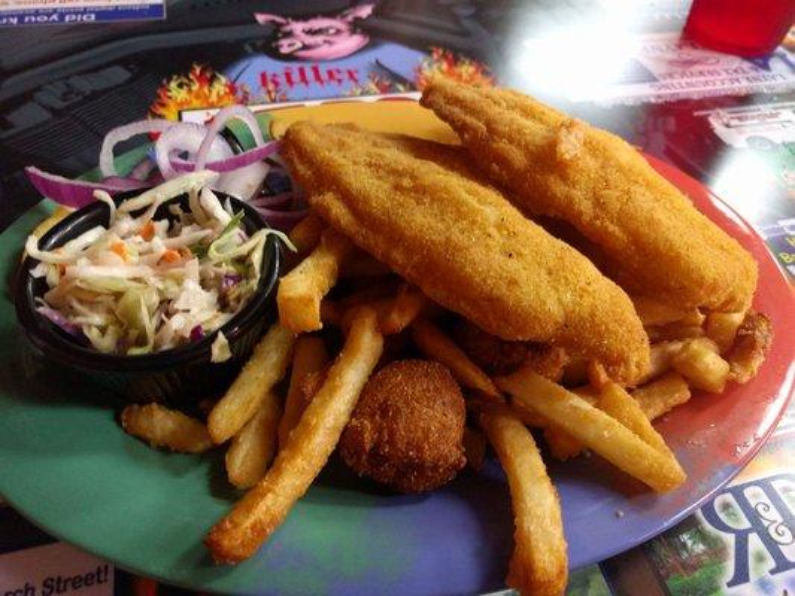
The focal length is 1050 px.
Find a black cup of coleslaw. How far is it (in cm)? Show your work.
Position in the image: (164, 364)
Edge pixels: (18, 313), (263, 331)
Size in the image = sqrt((263 - 18)**2 + (331 - 313)**2) = 246 px
Actual size ~ 8.0 cm
Distance = focal length * actual size / size in the image = 1050 * 8.0 / 246 = 34.1 cm
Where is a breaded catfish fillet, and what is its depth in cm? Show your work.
Position in the image: (464, 245)
Edge pixels: (285, 134), (646, 358)
Size in the image = sqrt((646 - 285)**2 + (358 - 134)**2) = 425 px
Actual size ~ 13.7 cm
Distance = focal length * actual size / size in the image = 1050 * 13.7 / 425 = 33.8 cm
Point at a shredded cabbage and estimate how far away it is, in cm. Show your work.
Position in the image: (154, 273)
Edge pixels: (44, 300), (285, 240)
Size in the image = sqrt((285 - 44)**2 + (300 - 240)**2) = 248 px
Actual size ~ 8.4 cm
Distance = focal length * actual size / size in the image = 1050 * 8.4 / 248 = 35.6 cm
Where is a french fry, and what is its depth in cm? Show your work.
Position in the image: (300, 449)
Edge pixels: (225, 562), (375, 315)
Size in the image = sqrt((375 - 225)**2 + (562 - 315)**2) = 289 px
Actual size ~ 8.6 cm
Distance = focal length * actual size / size in the image = 1050 * 8.6 / 289 = 31.2 cm
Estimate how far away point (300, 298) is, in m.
0.325
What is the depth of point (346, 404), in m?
0.327
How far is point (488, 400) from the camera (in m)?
0.348
